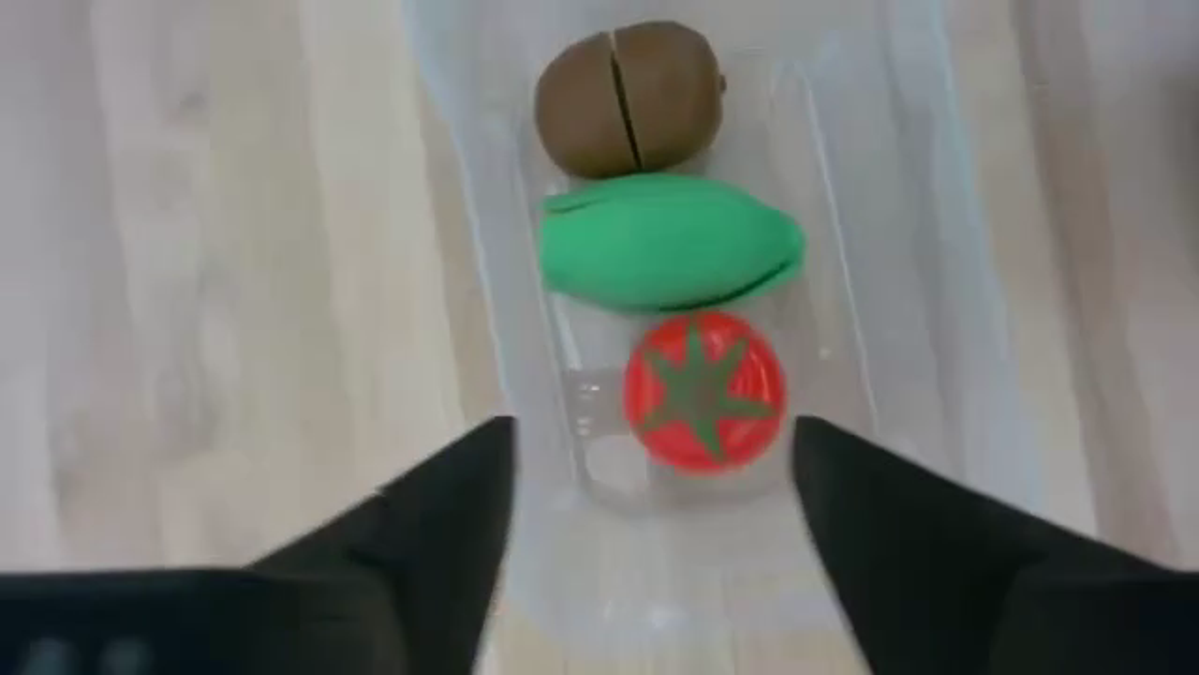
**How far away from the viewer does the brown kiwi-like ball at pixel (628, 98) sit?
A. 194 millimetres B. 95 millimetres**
A.

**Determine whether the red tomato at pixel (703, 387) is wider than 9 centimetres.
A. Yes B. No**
B.

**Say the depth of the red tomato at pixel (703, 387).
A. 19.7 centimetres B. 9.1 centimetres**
A.

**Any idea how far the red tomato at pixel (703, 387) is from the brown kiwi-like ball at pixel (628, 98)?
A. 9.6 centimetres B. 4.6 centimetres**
A.

